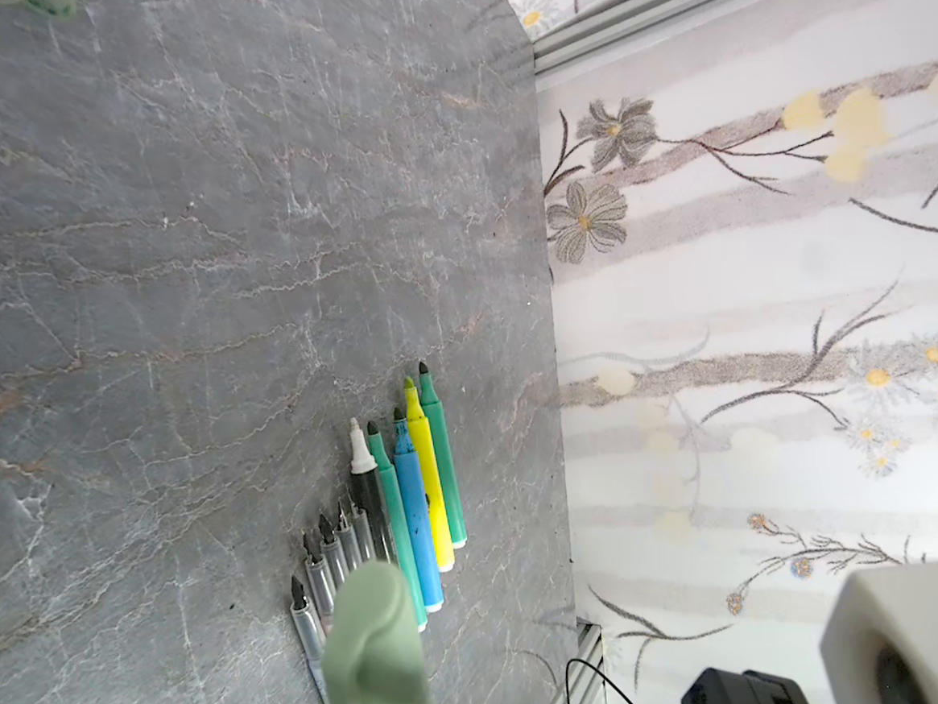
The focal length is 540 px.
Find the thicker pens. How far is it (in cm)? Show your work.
Position in the image: (416, 490)
Edges: (397, 421), (438, 610)
Apparent size = √((438 − 397)² + (610 − 421)²) = 193 px
True size ≈ 11.3 cm
Depth = focal length × true size ÷ apparent size = 540 × 11.3 ÷ 193 = 31.6 cm
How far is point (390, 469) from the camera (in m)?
0.303
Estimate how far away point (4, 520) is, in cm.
15.4
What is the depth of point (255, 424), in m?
0.237
